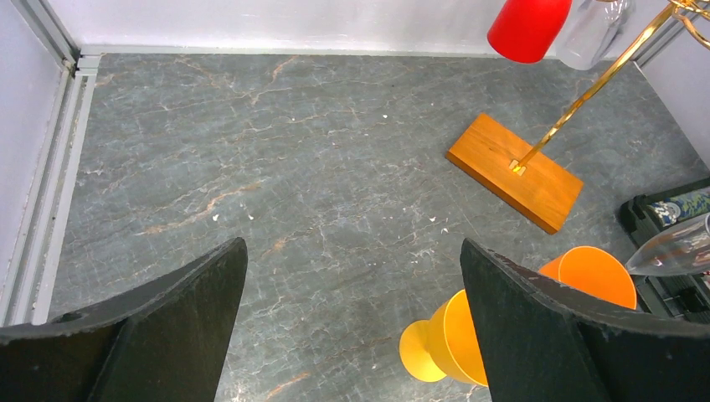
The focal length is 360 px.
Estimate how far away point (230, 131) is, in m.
0.56
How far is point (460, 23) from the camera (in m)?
0.70
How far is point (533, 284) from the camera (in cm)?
9.6
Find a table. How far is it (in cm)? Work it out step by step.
Location: (252, 167)
Edge pixels: (67, 226), (623, 233)
Apparent span = sqrt((623 - 67)^2 + (233 - 226)^2) = 556 px
True span ≈ 82.9 cm
Distance = focal length * true span / apparent span = 360 * 82.9 / 556 = 53.7 cm
